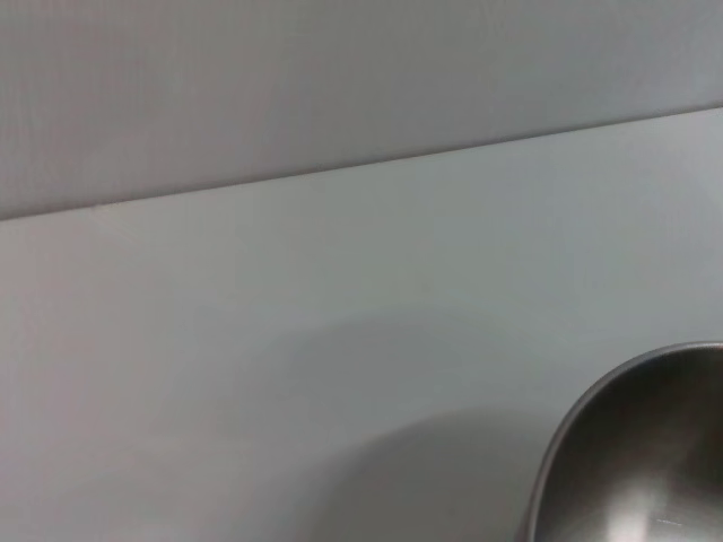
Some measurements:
Operator: Which is nearer in depth, the point at (346, 364) or the point at (49, 43)?
Robot: the point at (49, 43)
Operator: The point at (456, 200): less than 97 centimeters from camera? (yes/no)
Robot: yes
Operator: Of the point at (238, 212) and the point at (331, 402), which one is farther from the camera?
Robot: the point at (238, 212)
Operator: Looking at this photo, what's the depth of the point at (643, 185)?
Robot: 45.9 centimeters
Operator: Depth to the point at (566, 175), please.
Robot: 45.2 centimeters
Operator: distance the point at (566, 175) and the point at (643, 185)
Robot: 5.3 centimeters
Operator: Give me the direct distance from the point at (331, 402) to the point at (238, 212).
Robot: 12.5 centimeters
